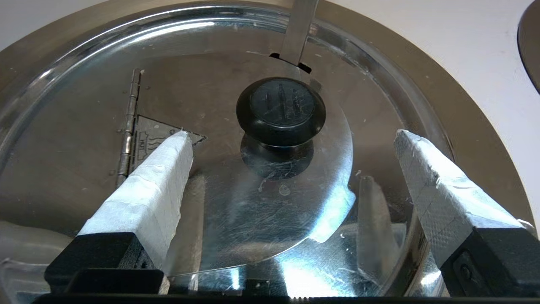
Measure the width of the black knob from the image. A rough figure will do.

About 4 centimetres, judging by the image.

Tell me the distance between the camera and the lid. A rough figure will do.

It's 13 centimetres away.

